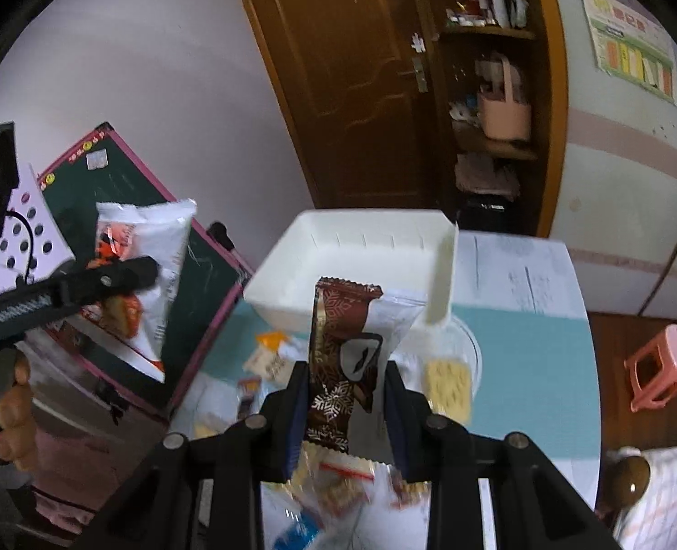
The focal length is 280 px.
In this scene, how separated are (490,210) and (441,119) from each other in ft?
1.761

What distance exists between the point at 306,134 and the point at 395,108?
0.550 meters

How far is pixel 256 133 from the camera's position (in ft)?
4.081

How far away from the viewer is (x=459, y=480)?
49 millimetres

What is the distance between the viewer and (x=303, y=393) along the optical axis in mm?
97

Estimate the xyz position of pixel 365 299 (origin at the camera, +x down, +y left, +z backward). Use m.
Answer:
(0.010, -0.011, -0.110)

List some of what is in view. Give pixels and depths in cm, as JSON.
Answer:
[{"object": "brown bar", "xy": [344, 361], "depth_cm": 10.2}, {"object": "open white bin", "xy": [362, 274], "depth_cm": 51.3}]

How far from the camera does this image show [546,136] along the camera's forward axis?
0.575 meters

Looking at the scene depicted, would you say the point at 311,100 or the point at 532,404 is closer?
the point at 532,404

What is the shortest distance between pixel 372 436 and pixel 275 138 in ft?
5.154

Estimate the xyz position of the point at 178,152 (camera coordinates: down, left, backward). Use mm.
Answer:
(-475, 603, -851)

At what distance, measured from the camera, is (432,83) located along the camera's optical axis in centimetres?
105.0

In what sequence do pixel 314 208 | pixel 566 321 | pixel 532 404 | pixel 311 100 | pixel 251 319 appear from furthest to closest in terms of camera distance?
1. pixel 314 208
2. pixel 311 100
3. pixel 251 319
4. pixel 566 321
5. pixel 532 404

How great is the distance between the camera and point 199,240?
72.6 cm

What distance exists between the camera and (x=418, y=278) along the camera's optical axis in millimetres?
471

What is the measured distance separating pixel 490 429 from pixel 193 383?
478 mm

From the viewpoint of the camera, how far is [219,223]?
30.02 inches

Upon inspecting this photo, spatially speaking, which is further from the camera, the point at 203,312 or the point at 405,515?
the point at 203,312
